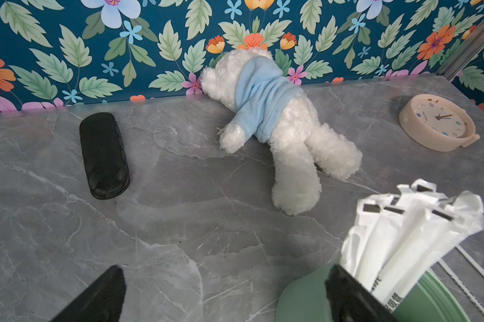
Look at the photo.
Q: From the camera's view, which side of the gripper is the mint-green cylindrical cup not on, right or left?
A: Left
Q: If the gripper pulled the mint-green cylindrical cup sideways toward itself, which way would the mint-green cylindrical cup slide, left or right, from the camera's view?
A: Left
